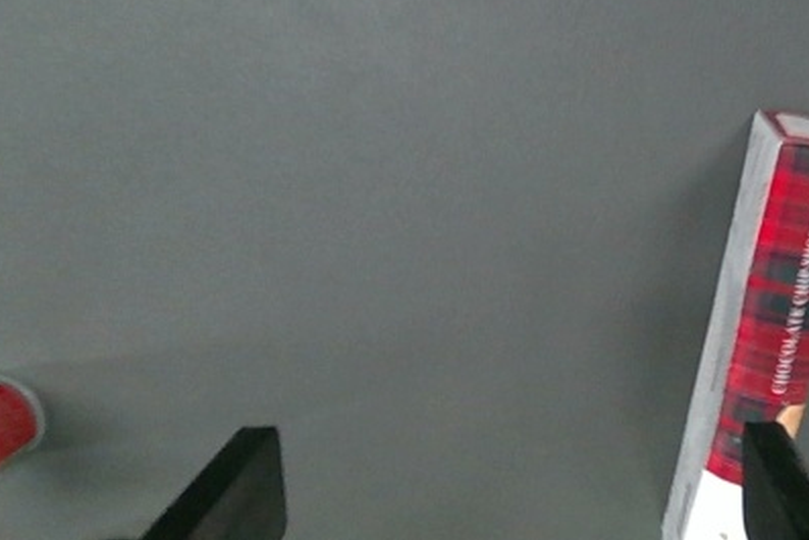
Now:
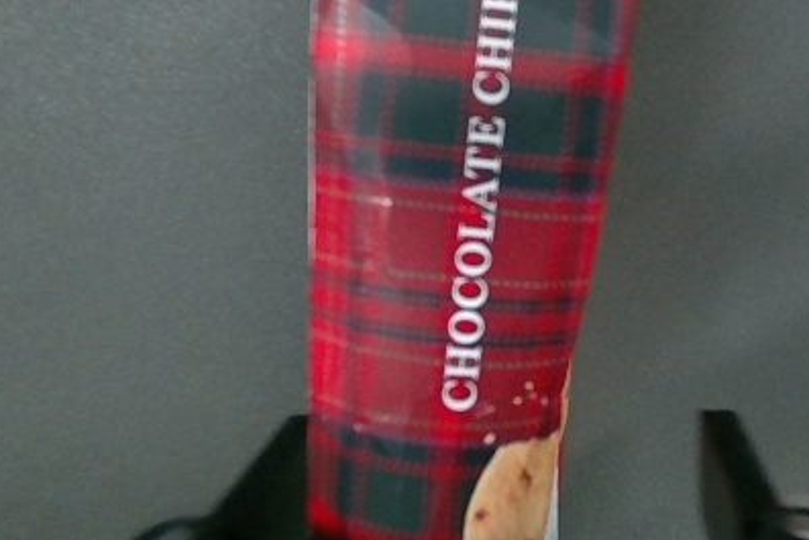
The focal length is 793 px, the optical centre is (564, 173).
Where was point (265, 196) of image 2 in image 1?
[639, 280]
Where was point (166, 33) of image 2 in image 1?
[609, 210]
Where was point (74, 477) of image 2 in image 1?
[536, 390]
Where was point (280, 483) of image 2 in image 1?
on the gripper
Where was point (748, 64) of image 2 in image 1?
out of view
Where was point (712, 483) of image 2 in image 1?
on the gripper
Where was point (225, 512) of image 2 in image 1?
on the gripper
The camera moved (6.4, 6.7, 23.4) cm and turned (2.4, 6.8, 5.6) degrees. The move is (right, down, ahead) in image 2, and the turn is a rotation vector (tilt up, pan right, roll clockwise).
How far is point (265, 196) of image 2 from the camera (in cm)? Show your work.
In image 1: (639, 280)
Lens distortion: small
Corrected for the turn = (639, 280) rotated by (-2.4, -6.8, -5.6) degrees = (557, 310)
Shift in x = 557 − 265 = 292 px
Pixels from centre = 557 − 564 = -7 px
Depth = (focal length × move right − pixels from centre × move ahead) ÷ shift = (793 × 6.4 − (-7) × 23.4) ÷ 292 = (5075.2 − (-163.8)) ÷ 292 = 5239 ÷ 292 = 17.9 cm
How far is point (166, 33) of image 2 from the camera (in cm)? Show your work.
In image 1: (609, 210)
Lens distortion: small
Corrected for the turn = (609, 210) rotated by (-2.4, -6.8, -5.6) degrees = (520, 243)
Shift in x = 520 − 166 = 354 px
Pixels from centre = 520 − 564 = -44 px
Depth = (focal length × move right − pixels from centre × move ahead) ÷ shift = (793 × 6.4 − (-44) × 23.4) ÷ 354 = (5075.2 − (-1029.6)) ÷ 354 = 6104.8 ÷ 354 = 17.2 cm
